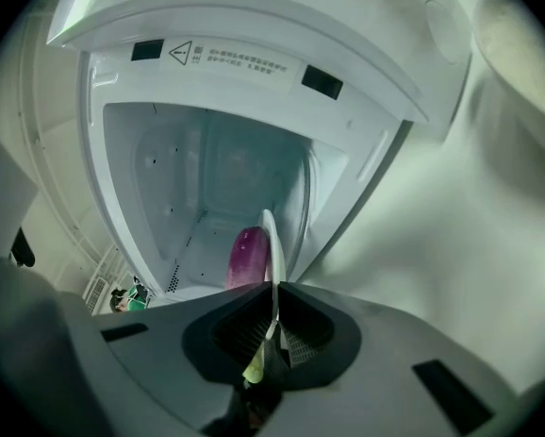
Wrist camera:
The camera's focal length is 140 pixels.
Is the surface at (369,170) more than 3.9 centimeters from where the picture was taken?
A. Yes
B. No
A. Yes
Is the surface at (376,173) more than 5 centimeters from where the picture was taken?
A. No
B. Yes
B. Yes
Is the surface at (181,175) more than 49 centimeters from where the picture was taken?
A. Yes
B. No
B. No
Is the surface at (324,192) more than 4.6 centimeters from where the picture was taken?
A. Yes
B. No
A. Yes
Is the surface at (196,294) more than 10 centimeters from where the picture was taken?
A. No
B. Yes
B. Yes
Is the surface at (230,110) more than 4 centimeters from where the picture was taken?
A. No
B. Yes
B. Yes
